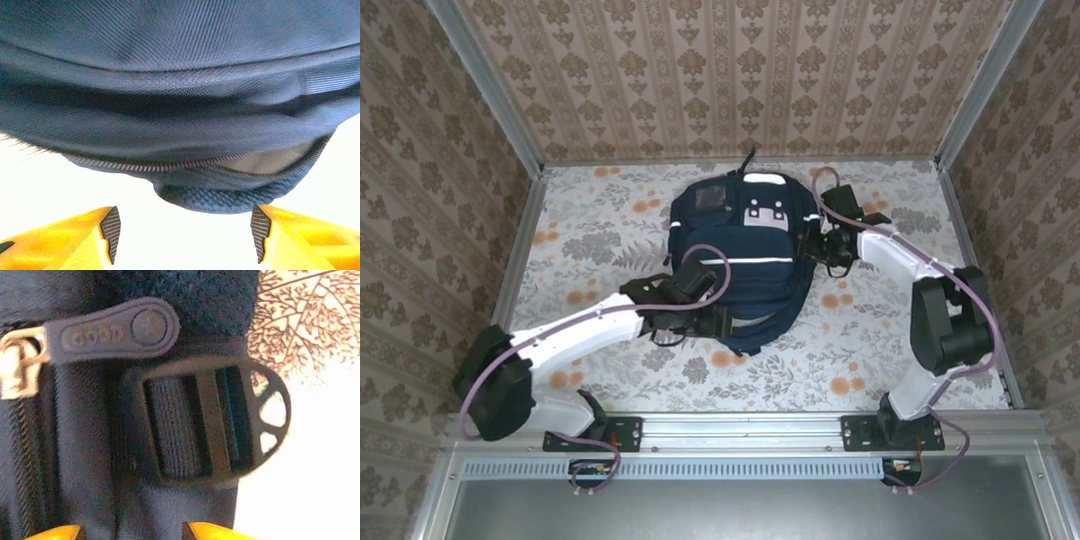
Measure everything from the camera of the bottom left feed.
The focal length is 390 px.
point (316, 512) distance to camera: 15.6 centimetres
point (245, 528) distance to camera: 16.3 centimetres
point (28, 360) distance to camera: 8.7 centimetres
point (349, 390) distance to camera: 14.7 centimetres
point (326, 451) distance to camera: 15.2 centimetres
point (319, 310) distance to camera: 14.6 centimetres
